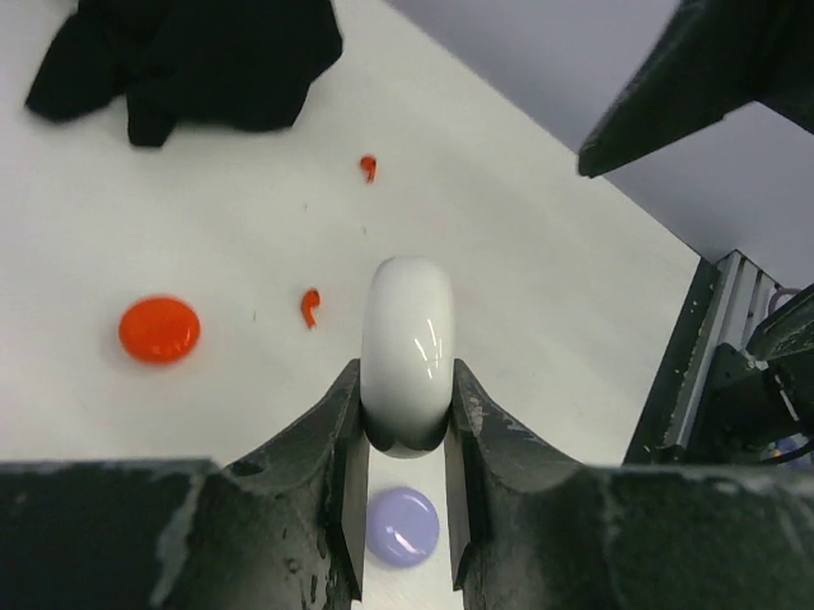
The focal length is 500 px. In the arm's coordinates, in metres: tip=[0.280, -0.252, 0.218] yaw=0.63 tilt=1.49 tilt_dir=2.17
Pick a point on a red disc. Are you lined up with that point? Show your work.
Red disc: pixel (159, 329)
Spot straight below the gripper: (288, 513)
Offset right in the picture ~ -0.101 m
Offset up in the picture ~ 0.102 m
Picture right, in the arm's axes = (cos(yaw), sin(yaw)) = (cos(0.63), sin(0.63)) = (0.808, 0.589)
Picture up, in the arm's axes = (-sin(yaw), cos(yaw)) = (-0.589, 0.808)
Move = offset right * picture right + offset up * picture up = -0.101 * (0.808, 0.589) + 0.102 * (-0.589, 0.808) = (-0.142, 0.023) m
New position = tip + move = (0.280, -0.252) + (-0.142, 0.023) = (0.138, -0.229) m
Length of the move = sqrt((-0.142)**2 + 0.023**2) = 0.144 m
Lined up (within 0.02 m)? 0.144 >= 0.02, so no
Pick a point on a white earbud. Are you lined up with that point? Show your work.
White earbud: pixel (408, 336)
Spot straight below the gripper: (288, 513)
Offset right in the picture ~ -0.016 m, after correcting for the viewing angle (in raw pixels, the point is right of the landing spot)
Offset up in the picture ~ -0.017 m, after correcting for the viewing angle (in raw pixels, the point is above the landing spot)
Picture right, in the arm's axes = (cos(yaw), sin(yaw)) = (cos(0.63), sin(0.63)) = (0.808, 0.589)
Picture up, in the arm's axes = (-sin(yaw), cos(yaw)) = (-0.589, 0.808)
Move = offset right * picture right + offset up * picture up = -0.016 * (0.808, 0.589) + (-0.017) * (-0.589, 0.808) = (-0.003, -0.023) m
New position = tip + move = (0.280, -0.252) + (-0.003, -0.023) = (0.277, -0.275) m
Length of the move = sqrt((-0.003)**2 + (-0.023)**2) = 0.023 m
Lined up (within 0.02 m)? 0.023 >= 0.02, so no
